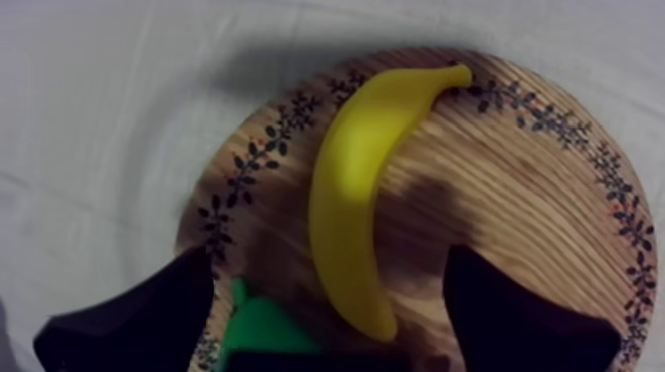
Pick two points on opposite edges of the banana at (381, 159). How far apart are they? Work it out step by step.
Physical size ≈ 12.5 cm
Edge pixels: (337, 310), (408, 69)
Apparent size = √((408 - 337)² + (310 - 69)²) = 251 px
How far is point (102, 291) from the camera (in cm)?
23.6
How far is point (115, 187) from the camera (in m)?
0.231
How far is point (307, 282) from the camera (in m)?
0.215
